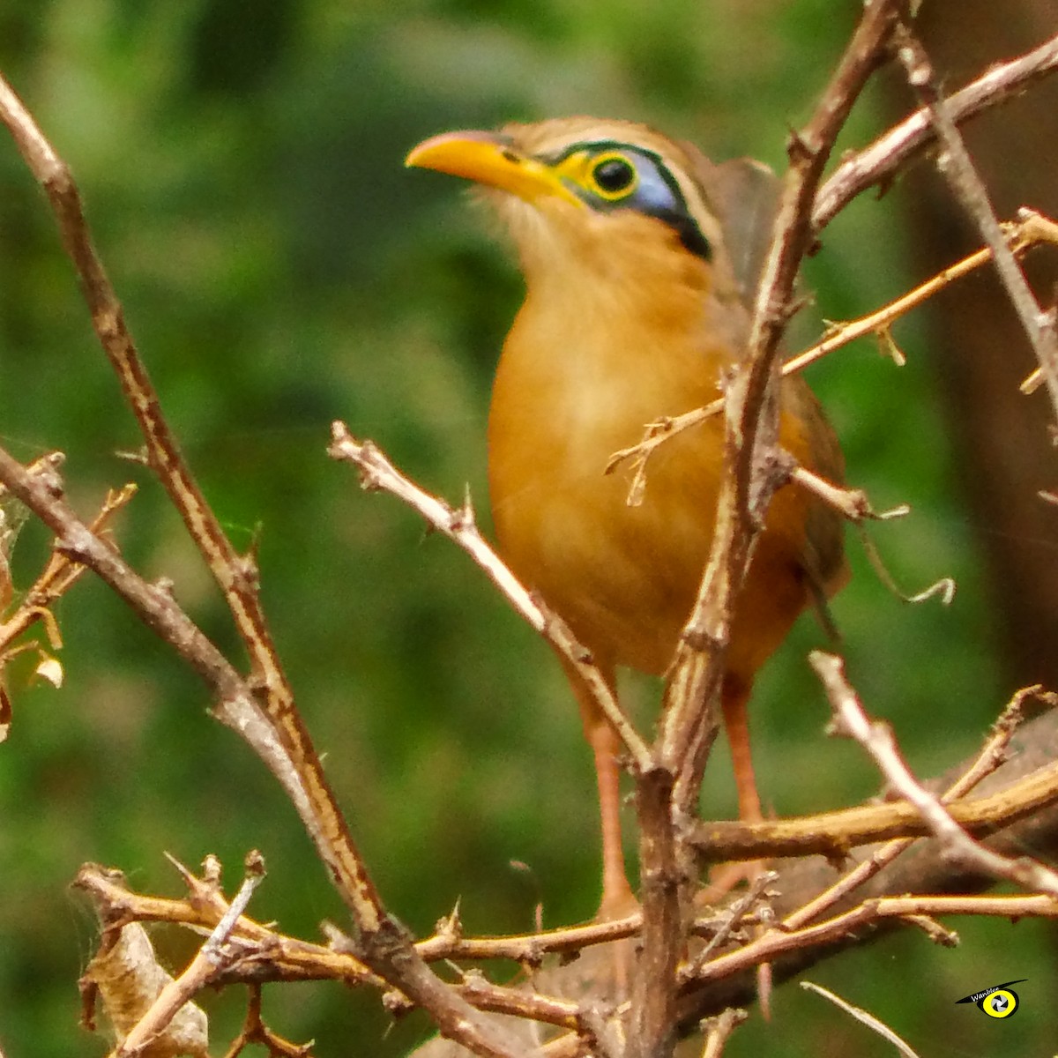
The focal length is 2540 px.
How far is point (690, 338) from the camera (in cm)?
55.2
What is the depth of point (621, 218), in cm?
56.7
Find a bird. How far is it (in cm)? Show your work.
Location: (628, 370)
Edge pixels: (596, 122), (634, 904)
Span in pixels = √((634 − 596)² + (904 − 122)²) = 783 px
Real span ≈ 17.3 cm
Depth = focal length × real span ÷ span in pixels = 2540 × 17.3 ÷ 783 = 56.1 cm
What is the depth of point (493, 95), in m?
0.680
